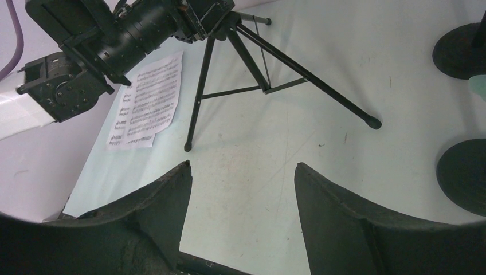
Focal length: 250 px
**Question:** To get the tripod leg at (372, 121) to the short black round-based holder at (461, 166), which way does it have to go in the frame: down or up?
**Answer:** Down.

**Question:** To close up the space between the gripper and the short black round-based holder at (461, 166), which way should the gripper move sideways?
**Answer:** Right.

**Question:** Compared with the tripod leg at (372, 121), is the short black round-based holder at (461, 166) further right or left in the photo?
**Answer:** Right.

